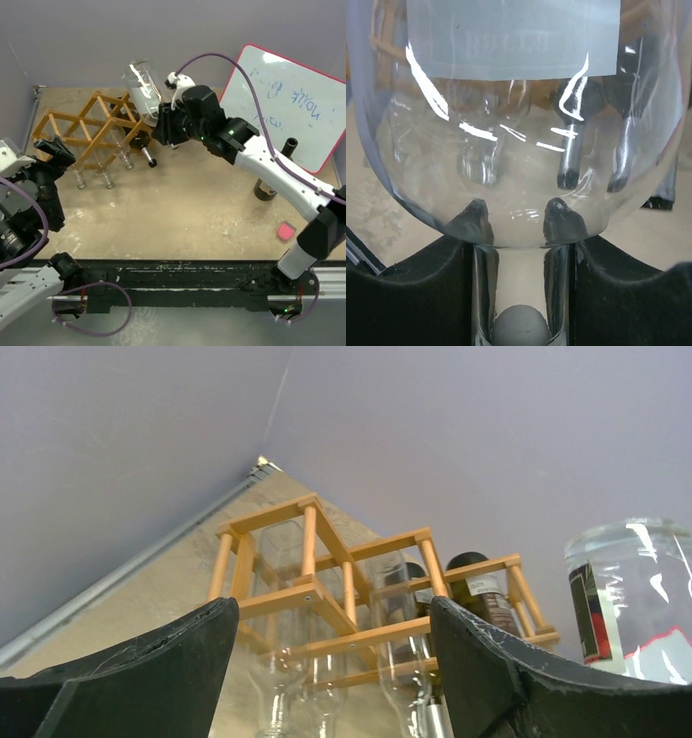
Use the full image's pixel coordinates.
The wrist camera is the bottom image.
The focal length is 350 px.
**With respect to the gripper, is the held bottle located at (x=633, y=599) located on the left or on the right?**
right

**Would moving the gripper 6 centimeters in its pointing direction leave it still before the held bottle located at (x=633, y=599)? (yes/no)**
yes

